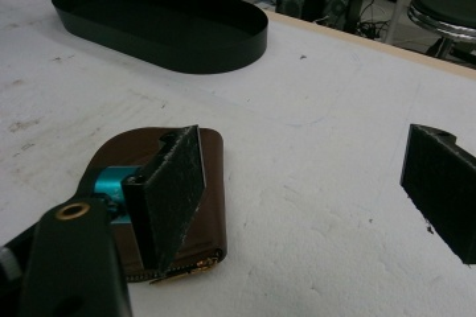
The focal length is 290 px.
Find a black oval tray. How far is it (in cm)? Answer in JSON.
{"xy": [198, 36], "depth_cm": 38.1}
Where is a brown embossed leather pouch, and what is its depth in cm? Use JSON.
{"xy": [128, 149], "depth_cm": 19.5}
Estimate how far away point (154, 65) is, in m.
0.324
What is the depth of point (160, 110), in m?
0.270
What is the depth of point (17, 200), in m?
0.195
